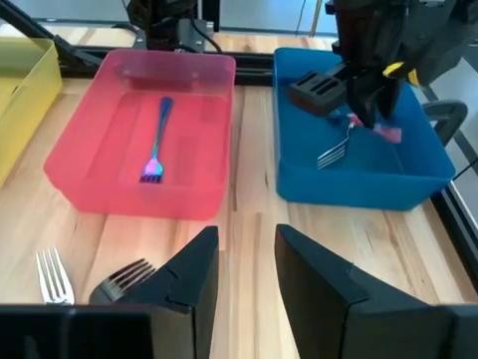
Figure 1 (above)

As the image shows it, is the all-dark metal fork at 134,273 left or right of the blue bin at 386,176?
Left.
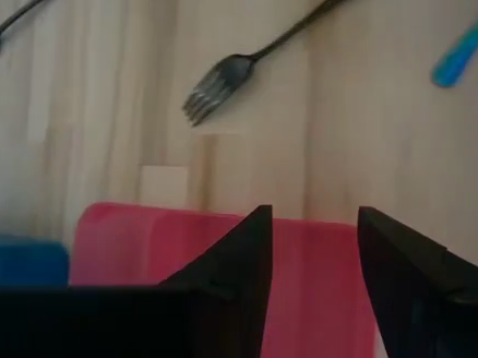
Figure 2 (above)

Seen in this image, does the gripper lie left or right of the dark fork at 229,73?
Right.
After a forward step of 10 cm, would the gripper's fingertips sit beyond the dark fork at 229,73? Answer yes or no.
No.
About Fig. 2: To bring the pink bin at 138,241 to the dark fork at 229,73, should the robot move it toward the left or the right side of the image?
Right.
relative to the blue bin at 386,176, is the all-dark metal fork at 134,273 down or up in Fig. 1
Down.
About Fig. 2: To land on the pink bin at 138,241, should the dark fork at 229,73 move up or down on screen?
Down.
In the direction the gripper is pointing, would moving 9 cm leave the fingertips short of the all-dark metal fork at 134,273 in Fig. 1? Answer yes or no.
Yes.
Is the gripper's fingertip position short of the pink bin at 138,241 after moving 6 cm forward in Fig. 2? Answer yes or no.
Yes.
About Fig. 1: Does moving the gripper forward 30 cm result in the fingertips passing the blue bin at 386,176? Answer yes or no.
Yes.
